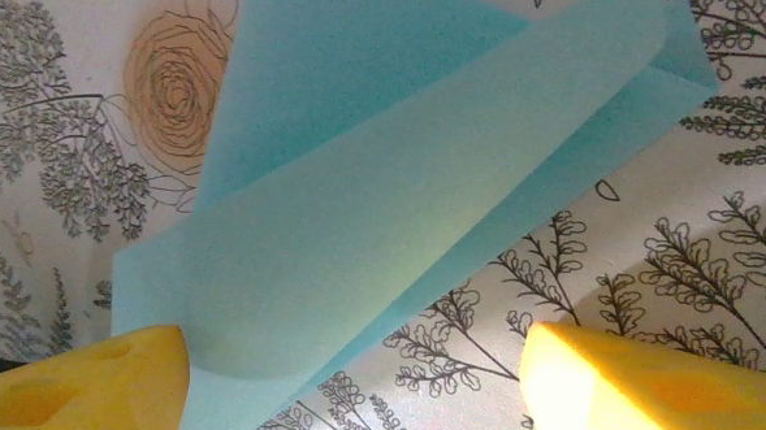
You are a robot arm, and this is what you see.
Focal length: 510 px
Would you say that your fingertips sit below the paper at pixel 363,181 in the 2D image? yes
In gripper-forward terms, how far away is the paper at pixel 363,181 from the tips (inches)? 0.3
